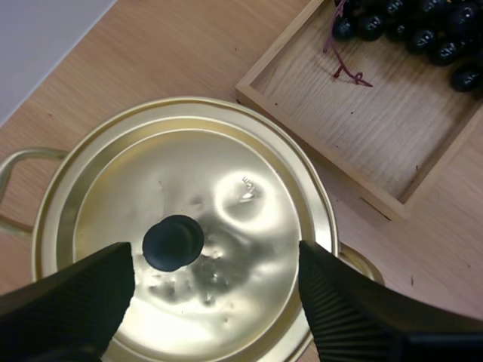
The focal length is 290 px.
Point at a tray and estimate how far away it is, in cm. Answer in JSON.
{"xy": [389, 136], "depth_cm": 23.2}
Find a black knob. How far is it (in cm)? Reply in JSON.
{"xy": [173, 243], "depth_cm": 13.7}
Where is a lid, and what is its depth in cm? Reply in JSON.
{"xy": [208, 161], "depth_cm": 17.2}
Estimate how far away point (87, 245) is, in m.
0.172
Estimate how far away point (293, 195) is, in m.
0.167
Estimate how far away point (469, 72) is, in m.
0.214
